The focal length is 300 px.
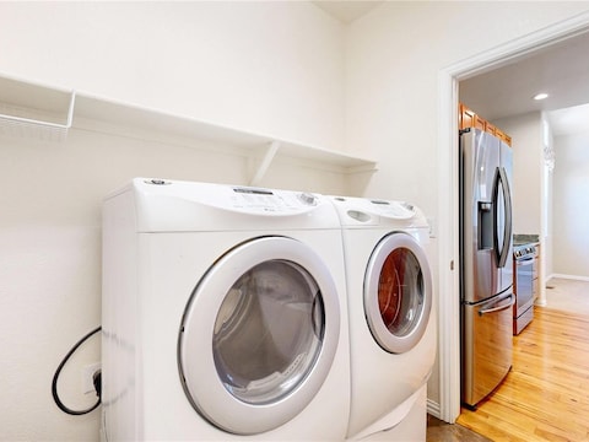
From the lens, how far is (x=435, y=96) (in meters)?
1.75

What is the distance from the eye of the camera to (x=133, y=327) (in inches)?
26.7

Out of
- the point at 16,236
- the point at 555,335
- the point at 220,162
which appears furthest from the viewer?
the point at 555,335

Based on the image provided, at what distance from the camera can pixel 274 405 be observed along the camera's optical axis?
2.56ft

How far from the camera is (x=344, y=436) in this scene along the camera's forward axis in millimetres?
952

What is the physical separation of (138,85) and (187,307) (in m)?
1.12

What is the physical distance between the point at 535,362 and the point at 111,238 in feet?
10.2

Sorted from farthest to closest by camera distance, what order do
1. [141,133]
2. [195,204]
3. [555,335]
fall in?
[555,335], [141,133], [195,204]

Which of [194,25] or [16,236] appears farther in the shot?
[194,25]

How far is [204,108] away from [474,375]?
2.14m

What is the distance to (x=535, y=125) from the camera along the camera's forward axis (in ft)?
13.1

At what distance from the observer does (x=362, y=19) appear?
84.2 inches

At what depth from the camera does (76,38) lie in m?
1.17

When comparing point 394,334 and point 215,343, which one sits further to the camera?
point 394,334

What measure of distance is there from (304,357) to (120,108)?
1.07 metres

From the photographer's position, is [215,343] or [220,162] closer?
[215,343]

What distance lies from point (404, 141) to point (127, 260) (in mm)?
1715

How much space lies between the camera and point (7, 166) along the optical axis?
1019 mm

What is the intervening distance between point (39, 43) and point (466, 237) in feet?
7.23

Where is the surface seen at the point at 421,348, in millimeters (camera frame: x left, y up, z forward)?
(-538, -540, 1265)

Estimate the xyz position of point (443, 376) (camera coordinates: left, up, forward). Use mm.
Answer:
(-839, -876, 1681)

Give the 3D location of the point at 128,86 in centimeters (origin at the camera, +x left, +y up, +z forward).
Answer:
(73, 59, 129)

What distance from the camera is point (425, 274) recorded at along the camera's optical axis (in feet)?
4.30
